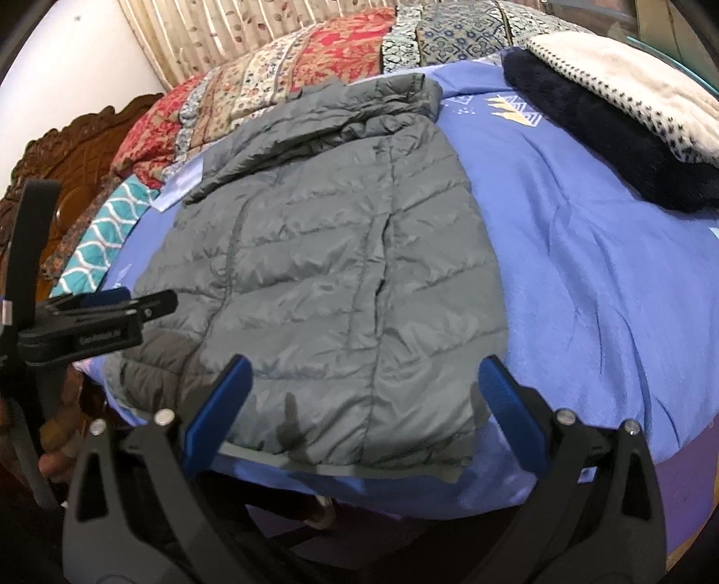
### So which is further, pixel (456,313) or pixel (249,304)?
pixel (249,304)

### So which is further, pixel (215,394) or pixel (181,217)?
pixel (181,217)

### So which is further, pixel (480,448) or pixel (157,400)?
pixel (157,400)

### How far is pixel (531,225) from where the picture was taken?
about 0.204 m

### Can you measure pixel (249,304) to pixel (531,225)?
about 0.271 m

